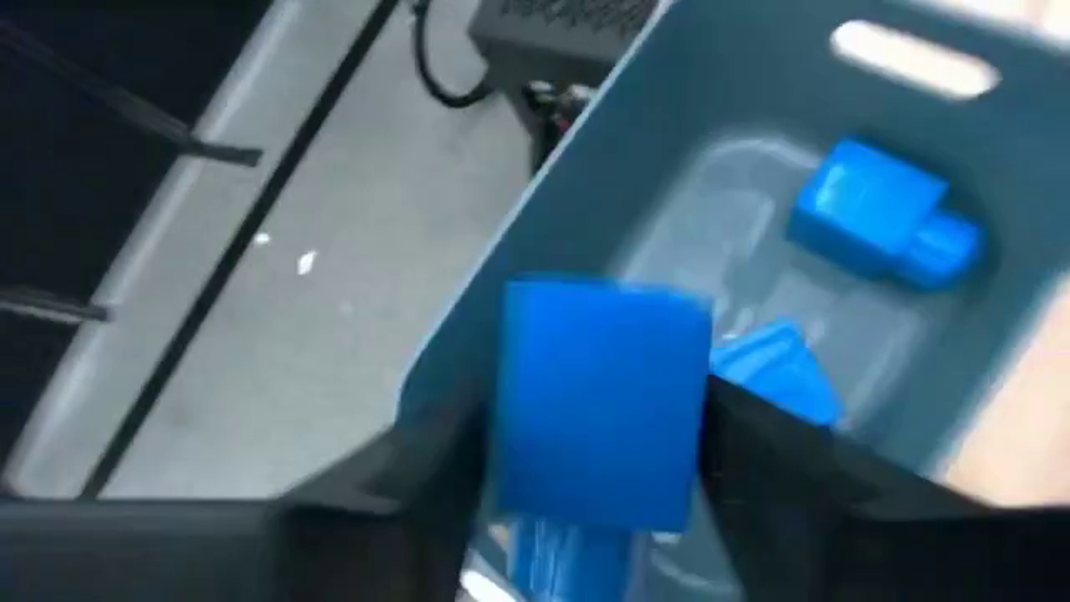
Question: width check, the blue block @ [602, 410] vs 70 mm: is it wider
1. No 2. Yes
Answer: 1. No

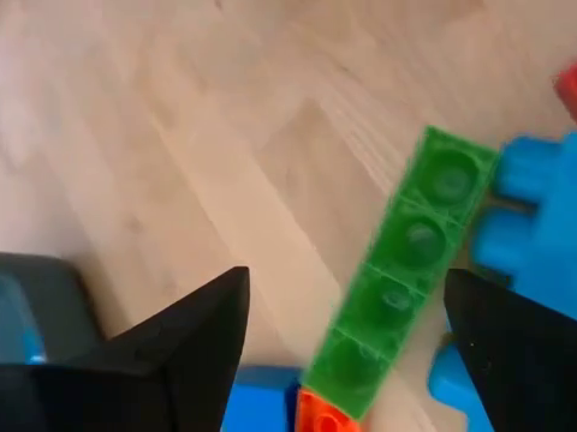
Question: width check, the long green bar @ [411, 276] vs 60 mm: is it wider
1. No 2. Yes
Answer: 1. No

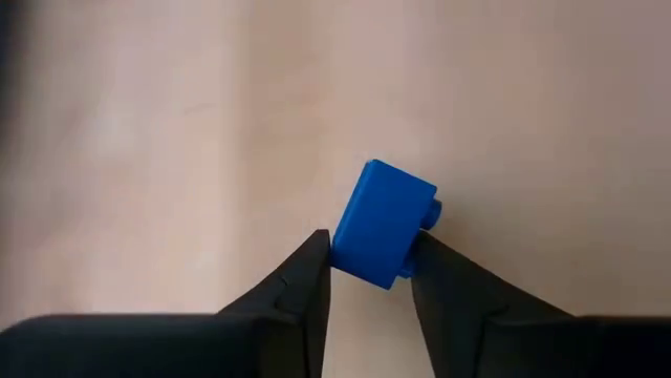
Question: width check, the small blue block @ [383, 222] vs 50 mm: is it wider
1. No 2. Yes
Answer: 1. No

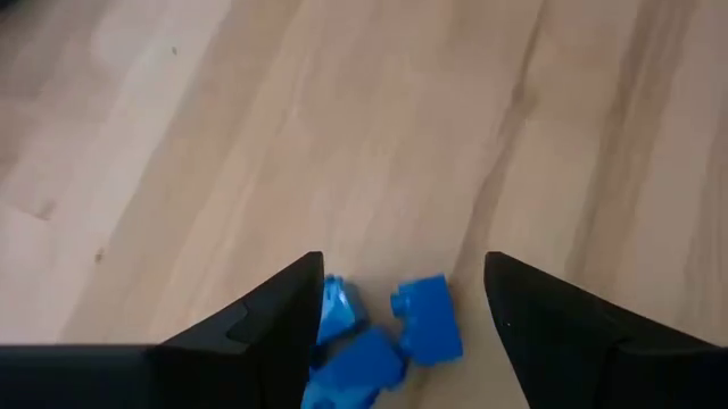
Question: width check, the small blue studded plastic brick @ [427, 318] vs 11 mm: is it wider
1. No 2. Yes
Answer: 2. Yes

